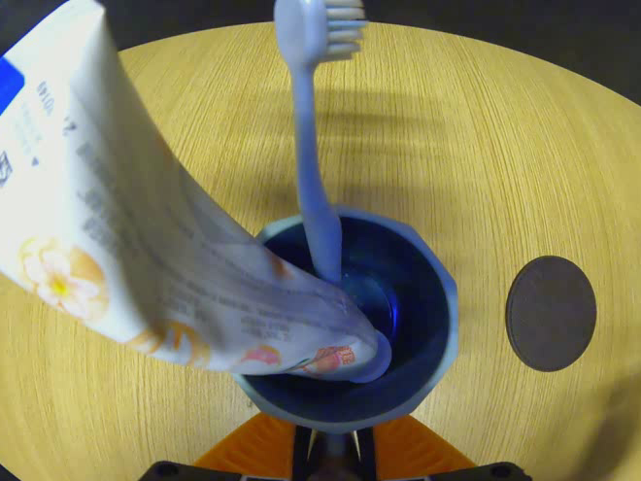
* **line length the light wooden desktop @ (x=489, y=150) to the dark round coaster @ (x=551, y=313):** 19cm
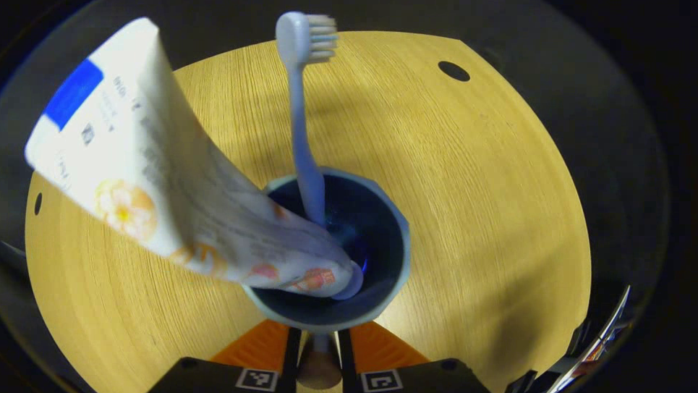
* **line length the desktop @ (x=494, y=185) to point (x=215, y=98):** 36cm
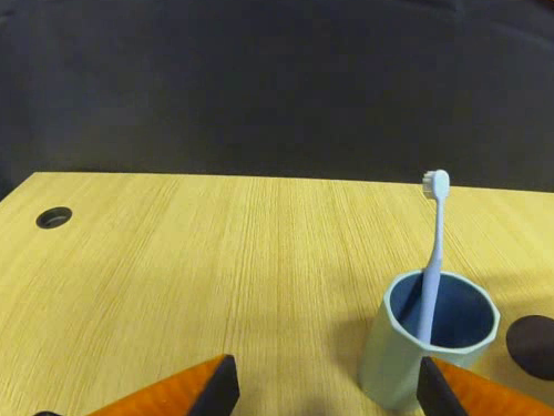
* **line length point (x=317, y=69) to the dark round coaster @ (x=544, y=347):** 48cm
